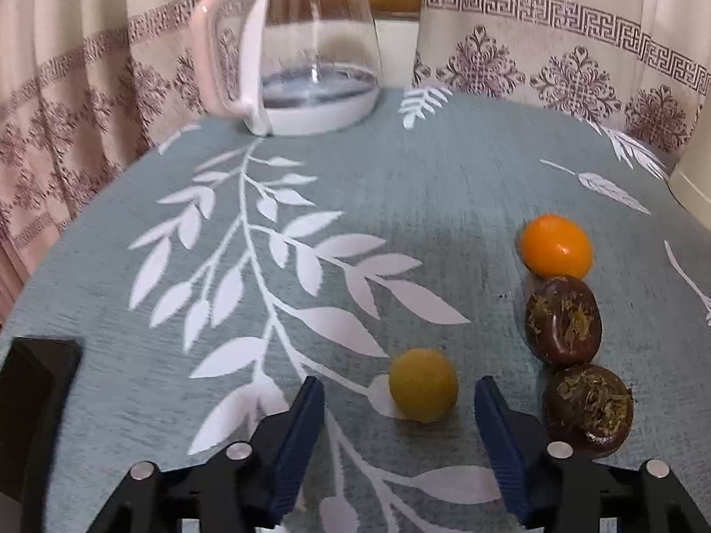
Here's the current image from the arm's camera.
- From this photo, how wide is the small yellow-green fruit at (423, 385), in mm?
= 25
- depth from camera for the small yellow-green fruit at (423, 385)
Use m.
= 0.119
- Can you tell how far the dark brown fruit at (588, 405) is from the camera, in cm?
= 11.3
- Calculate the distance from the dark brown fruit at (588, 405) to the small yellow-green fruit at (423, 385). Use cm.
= 6.5
